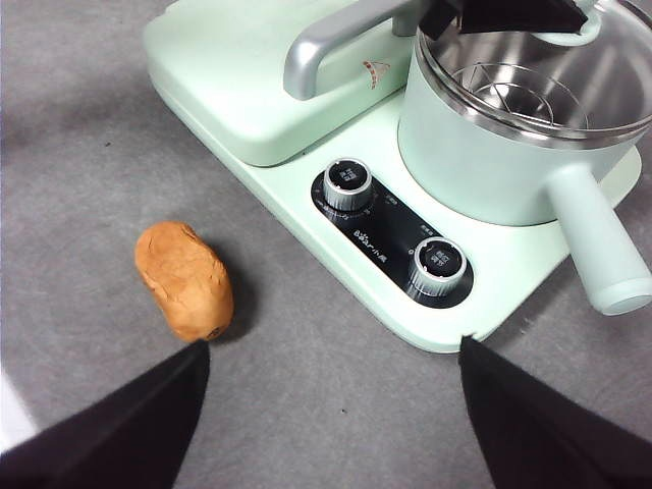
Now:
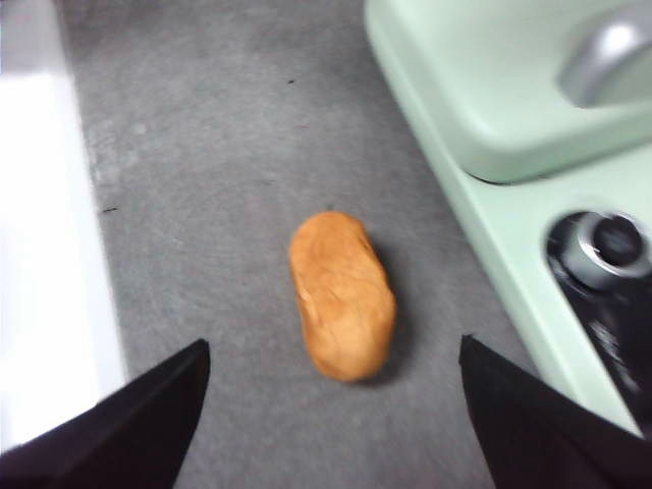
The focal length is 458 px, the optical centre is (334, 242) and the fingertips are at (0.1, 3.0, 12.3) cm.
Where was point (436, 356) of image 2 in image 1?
[275, 302]
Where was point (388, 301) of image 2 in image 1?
[218, 267]
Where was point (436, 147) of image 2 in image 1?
[230, 158]
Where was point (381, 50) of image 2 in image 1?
[170, 101]
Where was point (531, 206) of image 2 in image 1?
[301, 174]
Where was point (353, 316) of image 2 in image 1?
[193, 285]
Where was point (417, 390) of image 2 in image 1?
[266, 330]
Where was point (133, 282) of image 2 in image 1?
[11, 336]
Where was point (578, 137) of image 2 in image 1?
[308, 119]
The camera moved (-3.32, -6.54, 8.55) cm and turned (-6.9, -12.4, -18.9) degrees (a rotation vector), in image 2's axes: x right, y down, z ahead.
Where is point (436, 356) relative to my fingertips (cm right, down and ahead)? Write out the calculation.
In image 1: (275, 302)
Lens distortion: small
Without the rotation = (275, 302) rotated by (6.9, 12.4, 18.9) degrees = (366, 241)
Parallax in y = 241 - 356 = -115 px
Pixels from centre = 241 - 242 = -1 px
Depth = (focal length * move down - pixels from centre * move ahead) / parallax = (458 * (-6.54) - (-1) * 8.55) / (-115) = (-2995.32 - (-8.55)) / (-115) = -2986.77 / (-115) = 26.0 cm
Right of the camera = (x - centre x) * depth / focal length = (436 - 334) * 26.0 / 458 = 5.8 cm
Down from the camera = (y - centre y) * depth / focal length = (356 - 242) * 26.0 / 458 = 6.5 cm
From the fingertips = (right, down, depth) - fingertips = (5.8, 6.5, 26.0) - (0.1, 3.0, 12.3) = (5.7, 3.5, 13.7) cm
If I closed now, would that point be between the fingertips? no
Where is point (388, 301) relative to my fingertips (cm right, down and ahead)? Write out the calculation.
In image 1: (218, 267)
Lens distortion: small
Without the rotation = (218, 267) rotated by (6.9, 12.4, 18.9) degrees = (325, 191)
Parallax in y = 191 - 301 = -110 px
Pixels from centre = 191 - 242 = -51 px
Depth = (focal length * move down - pixels from centre * move ahead) / parallax = (458 * (-6.54) - (-51) * 8.55) / (-110) = (-2995.32 - (-436.05)) / (-110) = -2559.27 / (-110) = 23.3 cm
Right of the camera = (x - centre x) * depth / focal length = (388 - 334) * 23.3 / 458 = 2.7 cm
Down from the camera = (y - centre y) * depth / focal length = (301 - 242) * 23.3 / 458 = 3.0 cm
From the fingertips = (right, down, depth) - fingertips = (2.7, 3.0, 23.3) - (0.1, 3.0, 12.3) = (2.6, 0.0, 11.0) cm
If I closed now, would that point be between the fingertips? no
